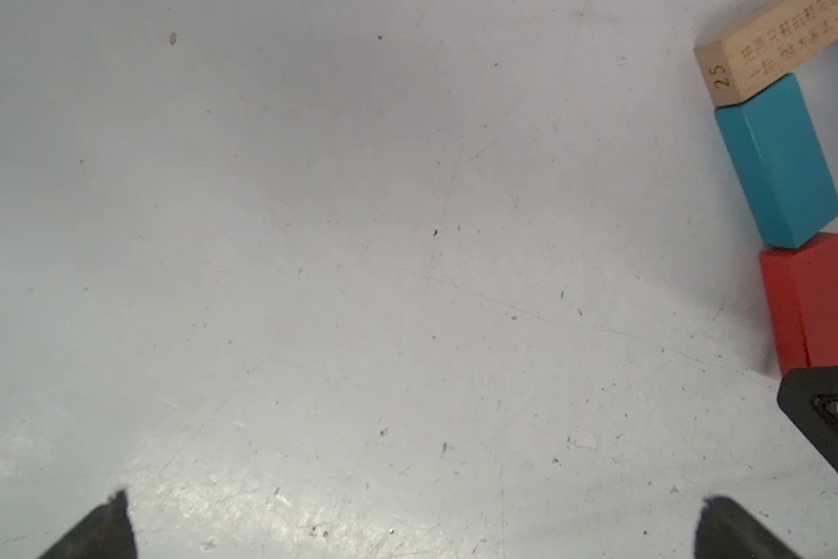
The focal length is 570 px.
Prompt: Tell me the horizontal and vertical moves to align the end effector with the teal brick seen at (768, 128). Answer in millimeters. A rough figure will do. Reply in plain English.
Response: In the plane perpendicular to the gripper's axis, the tool must move to align with the teal brick seen at (768, 128) by 146 mm to the right and 12 mm up.

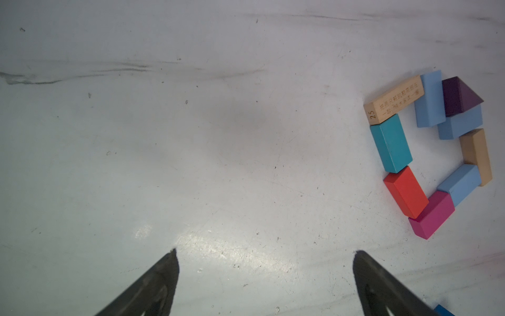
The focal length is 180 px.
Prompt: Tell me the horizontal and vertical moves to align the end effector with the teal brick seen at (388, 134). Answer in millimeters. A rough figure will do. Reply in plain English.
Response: In the plane perpendicular to the gripper's axis, the tool must move to align with the teal brick seen at (388, 134) by 149 mm to the right and 19 mm up.

